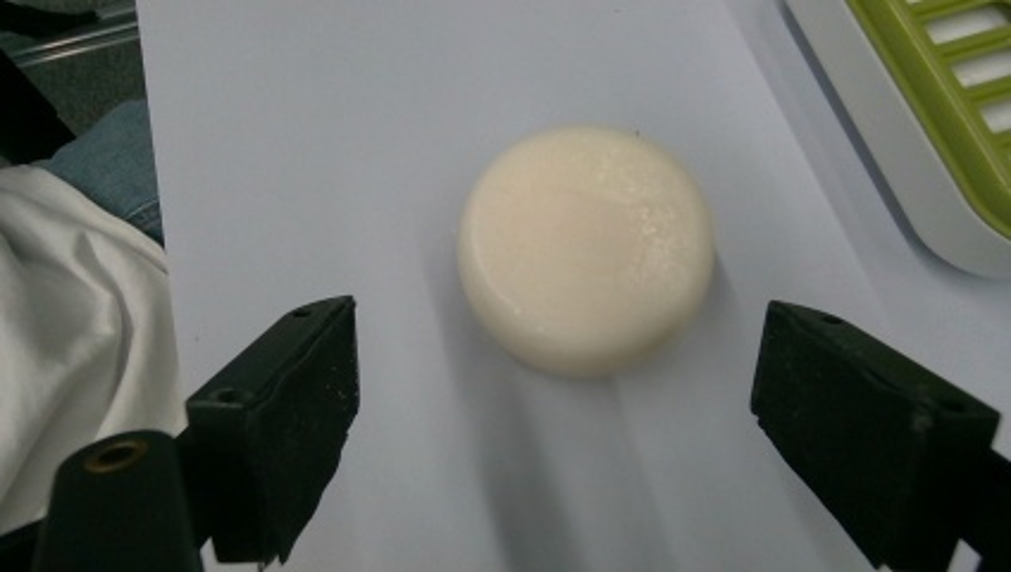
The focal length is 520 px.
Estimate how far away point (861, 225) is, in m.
0.159
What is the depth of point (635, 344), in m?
0.118
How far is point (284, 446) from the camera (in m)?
0.070
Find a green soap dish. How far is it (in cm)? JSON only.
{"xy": [947, 108], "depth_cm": 13.1}
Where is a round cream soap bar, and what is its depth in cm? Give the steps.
Location: (590, 251)
Opposite edges: (487, 325), (681, 167)
Span in pixels = √((681 − 487)² + (325 − 167)²) = 250 px
True span ≈ 6.2 cm
Distance = focal length × true span ÷ span in pixels = 520 × 6.2 ÷ 250 = 12.9 cm
